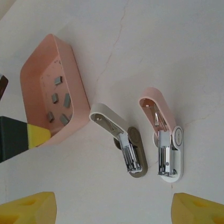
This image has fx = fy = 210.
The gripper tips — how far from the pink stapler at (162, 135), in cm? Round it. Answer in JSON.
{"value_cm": 16}
